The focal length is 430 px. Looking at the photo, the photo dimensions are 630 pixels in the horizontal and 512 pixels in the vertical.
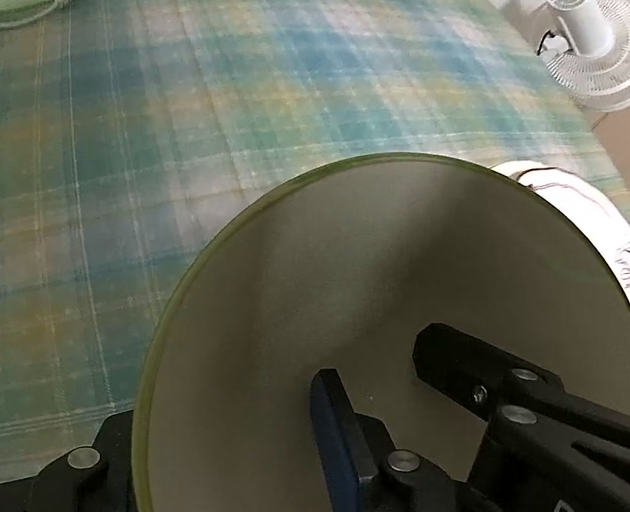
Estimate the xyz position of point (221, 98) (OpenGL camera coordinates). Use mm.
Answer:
(-61, 109, -276)

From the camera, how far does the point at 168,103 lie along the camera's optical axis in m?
0.261

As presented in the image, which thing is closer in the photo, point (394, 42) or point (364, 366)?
point (364, 366)

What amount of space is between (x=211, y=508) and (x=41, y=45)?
341 millimetres

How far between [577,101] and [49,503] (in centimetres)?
93.1

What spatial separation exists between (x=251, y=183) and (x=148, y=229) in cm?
6.7

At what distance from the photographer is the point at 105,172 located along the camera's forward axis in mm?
226

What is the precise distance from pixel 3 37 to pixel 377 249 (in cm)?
35.0

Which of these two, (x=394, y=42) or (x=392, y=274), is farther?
(x=394, y=42)

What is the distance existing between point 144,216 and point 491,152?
0.277 m

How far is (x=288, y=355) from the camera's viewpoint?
0.116 metres

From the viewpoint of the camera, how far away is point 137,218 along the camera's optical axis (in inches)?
8.65

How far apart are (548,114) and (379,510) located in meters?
0.464

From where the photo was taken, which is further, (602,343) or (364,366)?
(364,366)

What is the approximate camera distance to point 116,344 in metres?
0.189

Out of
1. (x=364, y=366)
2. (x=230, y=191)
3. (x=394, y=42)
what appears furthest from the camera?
(x=394, y=42)

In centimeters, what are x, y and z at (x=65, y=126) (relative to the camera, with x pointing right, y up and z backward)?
(-15.6, 8.5, -23.1)

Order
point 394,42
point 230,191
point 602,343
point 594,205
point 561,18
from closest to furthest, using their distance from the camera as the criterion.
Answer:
point 602,343 < point 230,191 < point 594,205 < point 394,42 < point 561,18

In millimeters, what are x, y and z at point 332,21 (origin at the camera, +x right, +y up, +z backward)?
(23, 217, -357)

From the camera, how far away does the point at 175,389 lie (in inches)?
3.05

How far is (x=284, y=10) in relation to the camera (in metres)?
0.346

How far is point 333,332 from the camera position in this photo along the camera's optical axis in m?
0.123

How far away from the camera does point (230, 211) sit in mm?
238
